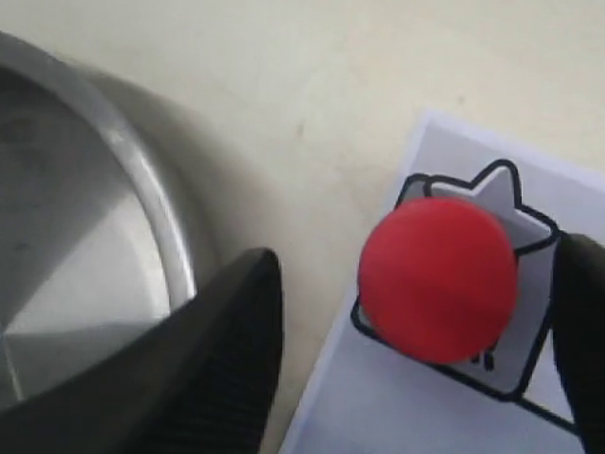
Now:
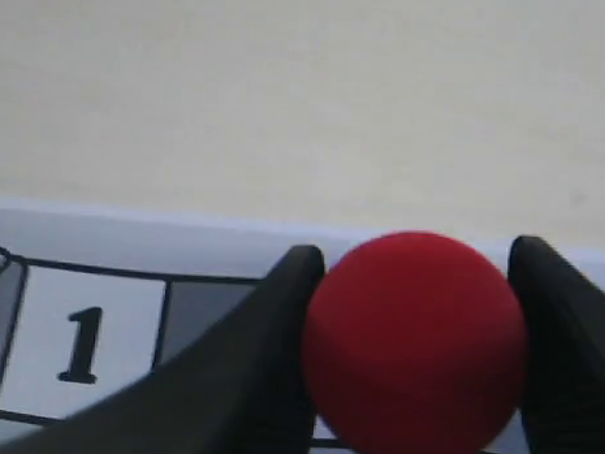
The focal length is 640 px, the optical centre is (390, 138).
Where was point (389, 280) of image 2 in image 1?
moved
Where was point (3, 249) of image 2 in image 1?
[549, 217]
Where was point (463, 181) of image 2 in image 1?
out of view
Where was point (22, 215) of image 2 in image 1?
[576, 185]
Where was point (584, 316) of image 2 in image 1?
on the gripper
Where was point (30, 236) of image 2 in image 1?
[583, 212]
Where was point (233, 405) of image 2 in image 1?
on the gripper
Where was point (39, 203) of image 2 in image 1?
[597, 177]
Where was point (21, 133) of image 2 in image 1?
[582, 86]
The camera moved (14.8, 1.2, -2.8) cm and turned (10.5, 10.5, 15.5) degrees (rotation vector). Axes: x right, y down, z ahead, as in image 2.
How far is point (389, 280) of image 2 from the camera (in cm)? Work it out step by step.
Match in image 1: it moved, so can't triangulate
Depth by eye ~ 9.5 cm
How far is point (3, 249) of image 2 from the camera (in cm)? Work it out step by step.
Match in image 1: (549, 217)
Lens distortion: small
Corrected for the turn = (549, 217) rotated by (-10.5, -10.5, -15.5) degrees = (464, 304)
Disparity in x = 464 - 3 = 461 px
Pixels from centre = 464 - 390 = 74 px
Depth = (focal length * move right - pixels from centre * move ahead) / disparity = (640 * 14.8 - 74 * (-2.8)) / 461 = (9472 - (-207.2)) / 461 = 9679.2 / 461 = 21.0 cm
